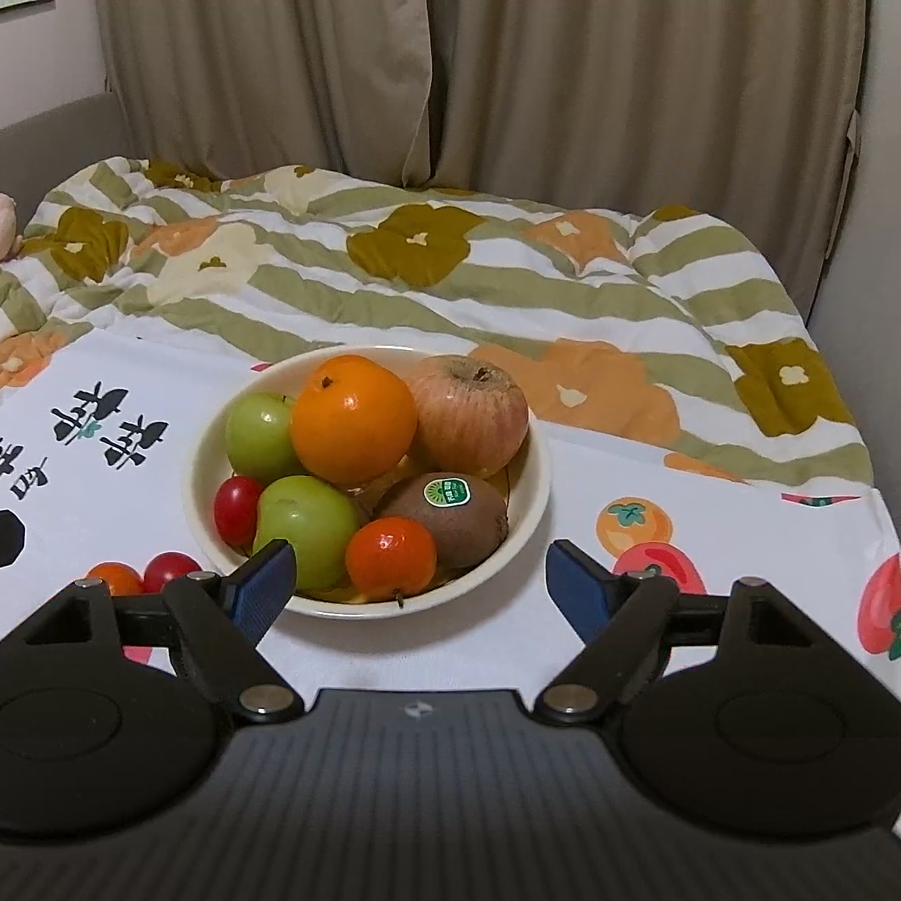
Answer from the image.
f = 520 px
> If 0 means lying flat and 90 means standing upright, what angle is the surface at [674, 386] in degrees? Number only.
7
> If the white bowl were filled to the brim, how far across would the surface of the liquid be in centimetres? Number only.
18.8
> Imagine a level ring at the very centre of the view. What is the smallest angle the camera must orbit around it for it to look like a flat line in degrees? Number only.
45
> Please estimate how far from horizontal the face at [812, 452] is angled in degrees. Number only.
29
